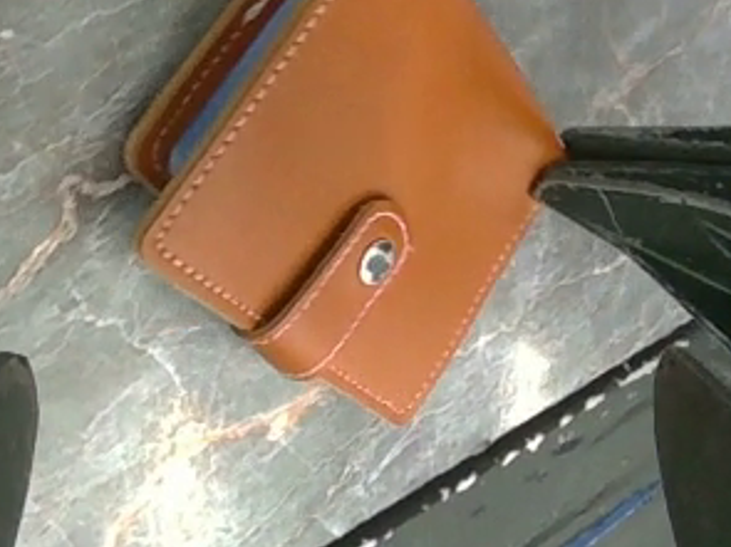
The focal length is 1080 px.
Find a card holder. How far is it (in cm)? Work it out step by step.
Position in the image: (340, 147)
Edge pixels: (235, 324), (473, 2)
Apparent span = √((473 − 235)² + (324 − 2)²) = 400 px
Real span ≈ 7.8 cm
Distance from the camera = focal length × real span ÷ apparent span = 1080 × 7.8 ÷ 400 = 21.1 cm
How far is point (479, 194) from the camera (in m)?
0.24
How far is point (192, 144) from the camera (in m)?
0.18
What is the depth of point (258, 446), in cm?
23.7
